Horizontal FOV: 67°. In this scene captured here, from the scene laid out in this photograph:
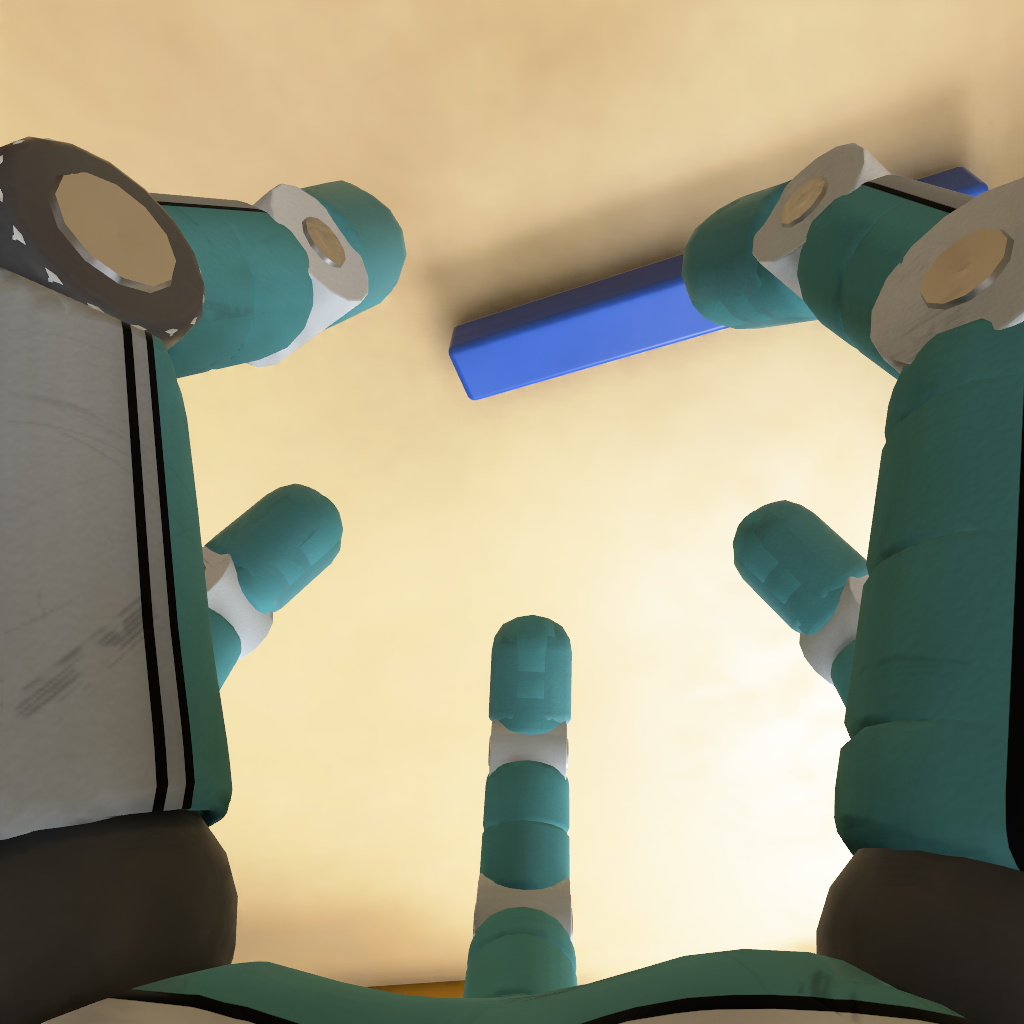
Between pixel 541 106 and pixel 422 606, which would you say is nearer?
pixel 541 106

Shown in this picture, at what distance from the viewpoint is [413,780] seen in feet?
1.105

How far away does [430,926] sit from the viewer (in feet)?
1.434

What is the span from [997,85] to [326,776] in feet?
1.073

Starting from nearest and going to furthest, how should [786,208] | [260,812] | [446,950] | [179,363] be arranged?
[179,363], [786,208], [260,812], [446,950]

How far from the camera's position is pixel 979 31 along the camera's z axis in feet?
0.491

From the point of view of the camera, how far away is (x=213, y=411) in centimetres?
21.6

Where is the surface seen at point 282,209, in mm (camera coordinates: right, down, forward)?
(-26, -35, 88)

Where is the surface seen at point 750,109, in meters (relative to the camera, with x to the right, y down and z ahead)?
(0.050, -0.084, 0.160)

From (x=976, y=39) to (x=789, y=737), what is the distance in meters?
0.238

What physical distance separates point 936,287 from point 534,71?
12.3cm

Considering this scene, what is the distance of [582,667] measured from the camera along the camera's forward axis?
281 mm

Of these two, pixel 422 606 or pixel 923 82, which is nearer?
pixel 923 82

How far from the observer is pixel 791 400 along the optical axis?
0.672ft

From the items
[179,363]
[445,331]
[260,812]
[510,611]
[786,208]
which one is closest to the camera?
[179,363]

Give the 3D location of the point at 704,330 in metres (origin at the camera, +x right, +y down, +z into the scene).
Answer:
(0.045, -0.042, 0.178)

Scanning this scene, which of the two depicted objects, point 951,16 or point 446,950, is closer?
point 951,16

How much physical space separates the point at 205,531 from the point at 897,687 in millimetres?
233

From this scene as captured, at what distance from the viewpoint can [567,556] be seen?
24.5cm

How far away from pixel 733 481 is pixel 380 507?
0.106 m

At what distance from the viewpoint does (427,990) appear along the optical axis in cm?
49.1

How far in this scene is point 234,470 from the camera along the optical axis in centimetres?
22.9

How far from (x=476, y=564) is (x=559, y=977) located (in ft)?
0.455
